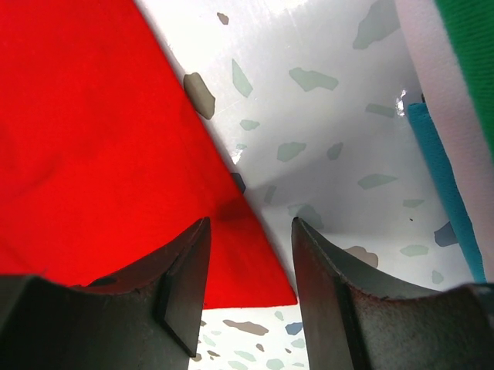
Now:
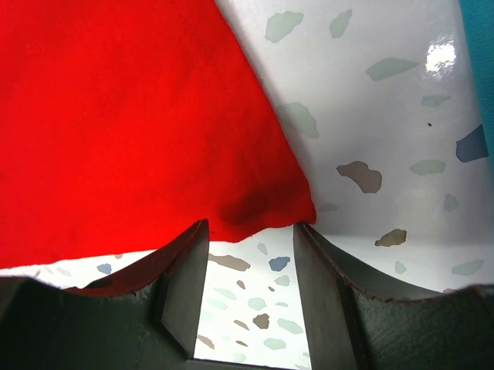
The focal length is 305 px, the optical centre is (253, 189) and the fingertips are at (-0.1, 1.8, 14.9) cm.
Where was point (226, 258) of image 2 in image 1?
[246, 324]
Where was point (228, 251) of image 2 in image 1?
[247, 318]
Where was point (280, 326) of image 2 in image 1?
out of view
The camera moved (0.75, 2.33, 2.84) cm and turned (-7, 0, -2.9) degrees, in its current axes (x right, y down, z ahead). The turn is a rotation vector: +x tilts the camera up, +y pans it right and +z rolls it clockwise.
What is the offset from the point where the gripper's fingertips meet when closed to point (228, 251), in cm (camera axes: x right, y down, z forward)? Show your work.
Match in image 1: (247, 318)
Lens distortion: small
With the camera's turn undone = (247, 318) rotated by (7, 0, 2.9) degrees = (242, 276)
Shift in y = 276 − 251 = 25 px
Pixels from centre = 276 − 189 = 87 px
Depth = (focal length × move down − pixels from centre × move ahead) / shift = (305 × 2.33 − 87 × 2.84) / 25 = (710.65 − 247.08) / 25 = 463.57 / 25 = 18.5 cm
Right of the camera = (x − centre x) × depth / focal length = (228 − 253) × 18.5 / 305 = -1.5 cm
Down from the camera = (y − centre y) × depth / focal length = (251 − 189) × 18.5 / 305 = 3.8 cm
From the fingertips = (right, down, depth) − fingertips = (-1.5, 3.8, 18.5) − (-0.1, 1.8, 14.9) = (-1.4, 2.0, 3.6) cm
If I closed now, would that point be between the fingertips? no
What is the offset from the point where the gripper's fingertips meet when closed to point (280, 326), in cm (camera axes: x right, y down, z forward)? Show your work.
Match in image 1: out of view, so can't triangulate
Estimated depth ≈ 20.8 cm
Right of the camera = (x − centre x) × depth / focal length = (280 − 253) × 20.8 / 305 = 1.8 cm
Down from the camera = (y − centre y) × depth / focal length = (326 − 189) × 20.8 / 305 = 9.3 cm
From the fingertips = (right, down, depth) − fingertips = (1.8, 9.3, 20.8) − (-0.1, 1.8, 14.9) = (1.9, 7.5, 5.9) cm
If I closed now, would that point be between the fingertips? no
